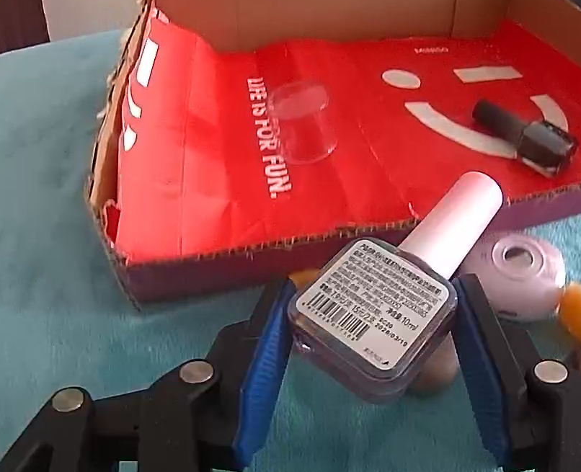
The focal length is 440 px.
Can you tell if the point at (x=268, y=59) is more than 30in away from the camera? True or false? false
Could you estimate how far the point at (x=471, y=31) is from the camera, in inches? ~15.4in
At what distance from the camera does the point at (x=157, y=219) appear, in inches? ~8.2in
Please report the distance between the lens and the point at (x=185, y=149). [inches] ~9.9in
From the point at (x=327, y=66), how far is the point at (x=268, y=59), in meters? ~0.053m
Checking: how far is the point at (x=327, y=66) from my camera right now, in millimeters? ~348mm
